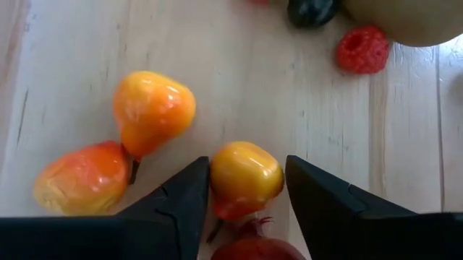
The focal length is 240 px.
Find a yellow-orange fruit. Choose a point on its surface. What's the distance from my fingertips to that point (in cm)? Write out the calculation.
Where the fingertips would meet: at (253, 169), depth ≈ 10.9 cm
Yellow-orange fruit: at (244, 177), depth ≈ 9.2 cm
Forward = object depth - fingertip depth = 9.2 - 10.9 = -1.7 cm
Right of the fingertips ≈ -0.5 cm
Down from the fingertips ≈ 0.0 cm
Distance = √(forward² + right² + down²) = √((-1.7)² + (-0.5)² + 0.0²) = 1.8 cm
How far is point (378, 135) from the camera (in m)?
0.127
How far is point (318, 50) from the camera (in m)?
0.127
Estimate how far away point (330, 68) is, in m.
0.127
